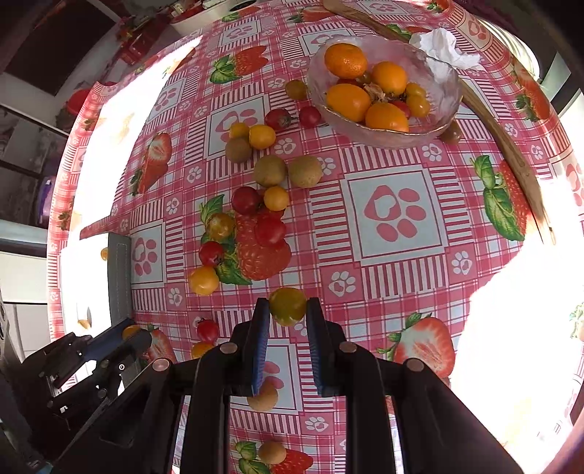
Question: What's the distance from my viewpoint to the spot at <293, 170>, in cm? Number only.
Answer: 15.9

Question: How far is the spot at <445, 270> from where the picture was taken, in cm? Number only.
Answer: 13.7

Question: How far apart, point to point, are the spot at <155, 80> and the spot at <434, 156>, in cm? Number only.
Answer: 46.9

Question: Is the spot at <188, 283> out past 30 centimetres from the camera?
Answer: No

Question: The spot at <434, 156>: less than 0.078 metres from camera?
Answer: No

